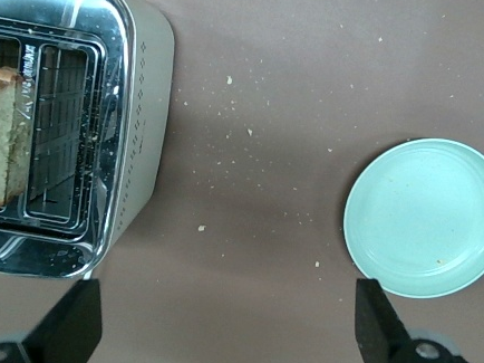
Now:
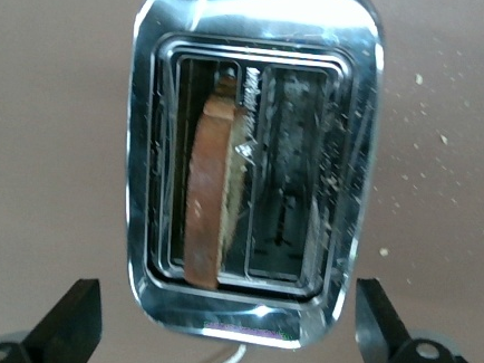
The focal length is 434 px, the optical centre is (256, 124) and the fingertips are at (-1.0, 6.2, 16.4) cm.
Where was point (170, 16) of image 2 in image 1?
out of view
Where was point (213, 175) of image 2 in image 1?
out of view
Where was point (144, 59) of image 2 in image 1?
out of view
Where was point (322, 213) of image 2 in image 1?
[86, 164]
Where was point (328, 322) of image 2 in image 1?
[92, 257]
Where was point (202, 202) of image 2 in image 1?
out of view
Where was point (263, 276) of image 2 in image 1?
[41, 216]
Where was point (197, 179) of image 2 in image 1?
out of view
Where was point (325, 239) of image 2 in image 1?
[87, 185]
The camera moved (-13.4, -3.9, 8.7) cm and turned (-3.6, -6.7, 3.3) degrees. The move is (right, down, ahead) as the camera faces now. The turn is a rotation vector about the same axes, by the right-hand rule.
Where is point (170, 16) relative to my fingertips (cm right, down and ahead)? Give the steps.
Same point in image 1: out of view, so can't triangulate
Depth ≈ 24.9 cm
Right of the camera = (x - centre x) * depth / focal length = (170 - 256) * 24.9 / 434 = -4.9 cm
Down from the camera = (y - centre y) * depth / focal length = (16 - 124) * 24.9 / 434 = -6.2 cm
Offset = (right, down, depth) - fingertips = (-4.9, -6.2, 24.9) - (-1.0, 6.2, 16.4) = (-3.9, -12.4, 8.5) cm
Between the fingers? no
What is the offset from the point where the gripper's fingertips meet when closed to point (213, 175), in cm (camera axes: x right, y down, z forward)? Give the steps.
Same point in image 1: out of view, so can't triangulate
Depth ≈ 22.1 cm
Right of the camera = (x - centre x) * depth / focal length = (213 - 256) * 22.1 / 434 = -2.2 cm
Down from the camera = (y - centre y) * depth / focal length = (175 - 124) * 22.1 / 434 = 2.6 cm
Offset = (right, down, depth) - fingertips = (-2.2, 2.6, 22.1) - (-1.0, 6.2, 16.4) = (-1.2, -3.6, 5.7) cm
Between the fingers? no
